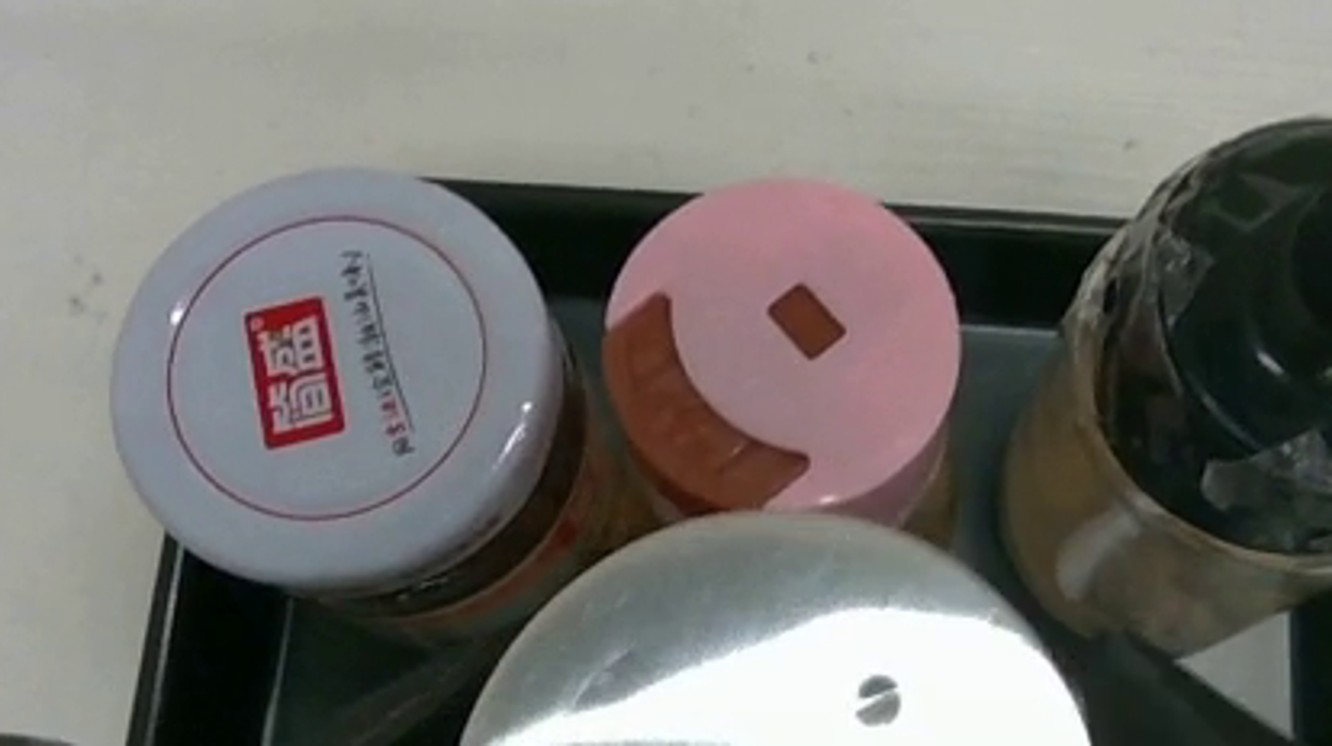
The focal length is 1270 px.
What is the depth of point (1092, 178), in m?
0.288
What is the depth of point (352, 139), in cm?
28.7
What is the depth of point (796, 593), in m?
0.106
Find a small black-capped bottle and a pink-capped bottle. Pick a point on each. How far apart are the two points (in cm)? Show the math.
Small black-capped bottle: at (1307, 348), depth ≈ 15.4 cm
Pink-capped bottle: at (780, 316), depth ≈ 16.4 cm
Difference across the image ≈ 6.5 cm
Depth difference = 16.4 − 15.4 = 1.0 cm
Straight-line distance = √(difference across the image² + depth difference²) = √(6.5² + 1.0²) = 6.6 cm
